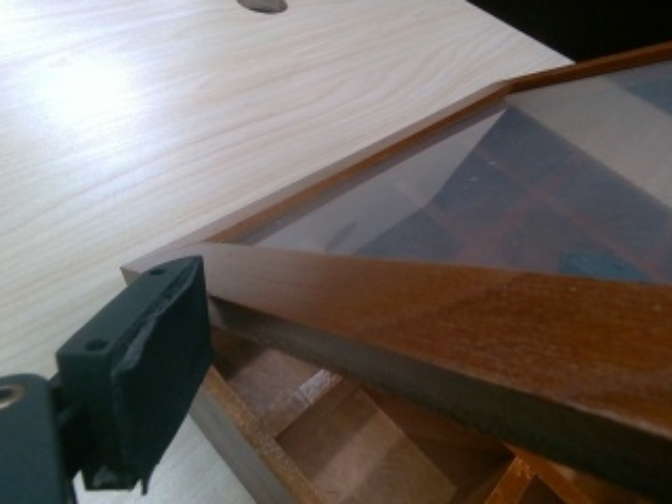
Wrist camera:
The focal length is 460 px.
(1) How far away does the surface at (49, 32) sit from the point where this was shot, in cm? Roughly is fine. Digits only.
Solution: 33
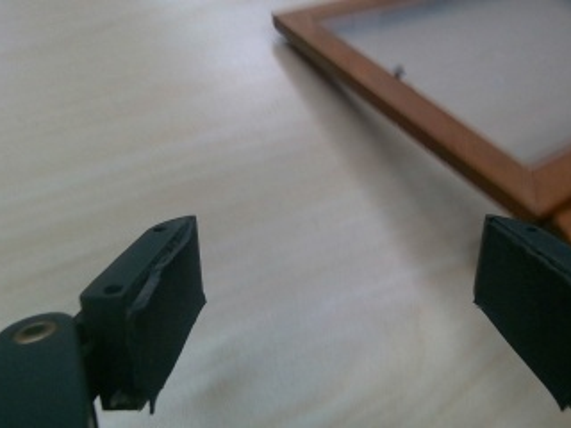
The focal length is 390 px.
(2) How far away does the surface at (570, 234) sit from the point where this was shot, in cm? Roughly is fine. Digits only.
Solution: 13
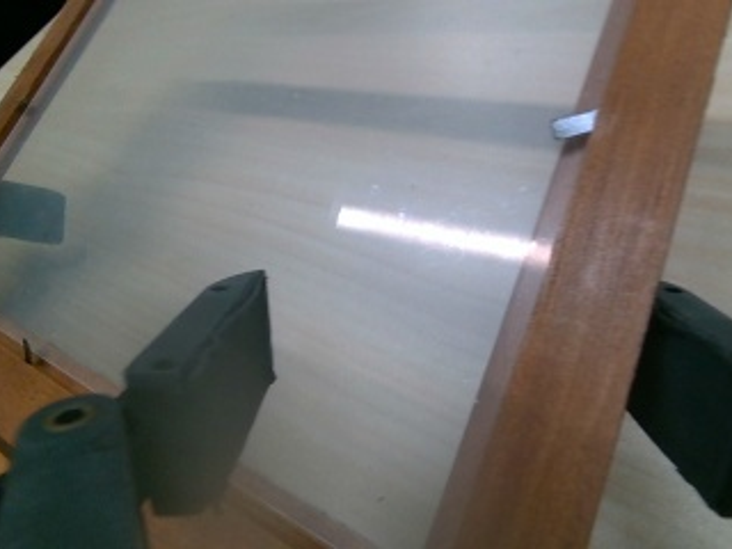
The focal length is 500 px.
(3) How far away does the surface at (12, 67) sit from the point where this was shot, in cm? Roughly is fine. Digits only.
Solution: 42
